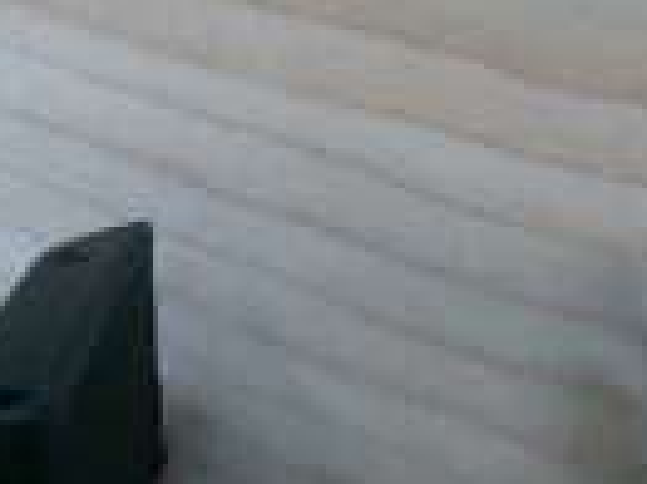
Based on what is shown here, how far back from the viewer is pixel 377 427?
112mm

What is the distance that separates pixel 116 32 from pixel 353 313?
0.166 ft

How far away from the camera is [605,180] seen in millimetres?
128

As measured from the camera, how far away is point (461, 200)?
12.7 cm

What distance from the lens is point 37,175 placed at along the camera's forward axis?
0.128 metres

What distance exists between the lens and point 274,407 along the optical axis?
0.113 m

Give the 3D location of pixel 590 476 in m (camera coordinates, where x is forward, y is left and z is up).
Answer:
(0.110, -0.027, -0.024)

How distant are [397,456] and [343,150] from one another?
39mm

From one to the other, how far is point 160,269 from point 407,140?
3.4 cm

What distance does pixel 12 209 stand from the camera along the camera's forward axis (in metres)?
0.125

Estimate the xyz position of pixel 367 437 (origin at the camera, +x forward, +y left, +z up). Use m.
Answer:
(0.112, -0.005, -0.020)

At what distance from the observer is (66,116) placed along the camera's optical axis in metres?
0.132

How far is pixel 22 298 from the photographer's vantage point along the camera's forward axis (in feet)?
0.270

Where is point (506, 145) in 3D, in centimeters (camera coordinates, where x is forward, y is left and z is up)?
(13.0, -2.2, 1.2)

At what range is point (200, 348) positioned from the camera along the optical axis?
11.7 centimetres
